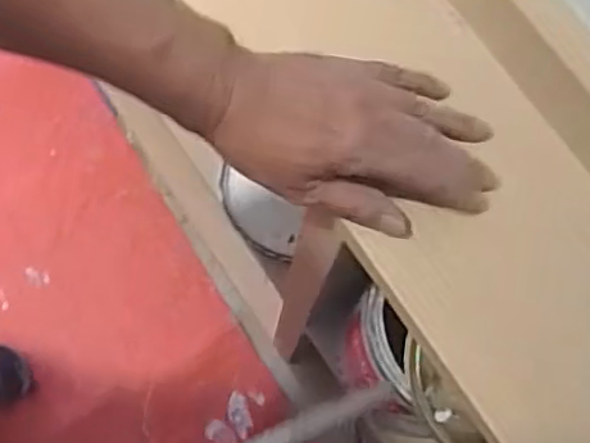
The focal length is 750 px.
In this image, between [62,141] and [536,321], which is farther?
[62,141]

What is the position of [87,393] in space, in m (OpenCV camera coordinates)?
(-0.321, 0.266, 1.148)

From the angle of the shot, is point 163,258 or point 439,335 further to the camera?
point 163,258

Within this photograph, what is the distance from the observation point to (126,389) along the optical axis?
1156mm

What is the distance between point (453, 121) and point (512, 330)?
0.123 metres

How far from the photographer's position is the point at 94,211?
4.001 feet

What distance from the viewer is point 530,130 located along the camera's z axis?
46.0cm

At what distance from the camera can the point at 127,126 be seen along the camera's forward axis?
122.6 centimetres

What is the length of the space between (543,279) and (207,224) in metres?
0.835

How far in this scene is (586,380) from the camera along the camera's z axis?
41.8cm

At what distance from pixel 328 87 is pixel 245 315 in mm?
831

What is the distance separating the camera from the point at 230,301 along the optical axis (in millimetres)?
1205

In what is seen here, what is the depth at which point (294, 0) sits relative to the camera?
1.655 feet

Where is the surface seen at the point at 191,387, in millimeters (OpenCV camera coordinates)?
(-161, 258, 1164)

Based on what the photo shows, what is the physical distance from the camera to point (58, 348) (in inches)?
45.95

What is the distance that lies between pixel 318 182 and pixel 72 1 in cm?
15.8

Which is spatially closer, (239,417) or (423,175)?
(423,175)

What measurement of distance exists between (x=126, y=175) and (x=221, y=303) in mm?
262

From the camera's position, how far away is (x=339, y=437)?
1.077 m

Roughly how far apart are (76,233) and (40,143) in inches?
6.38

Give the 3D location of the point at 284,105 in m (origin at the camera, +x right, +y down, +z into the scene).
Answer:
(-0.006, -0.060, 0.392)
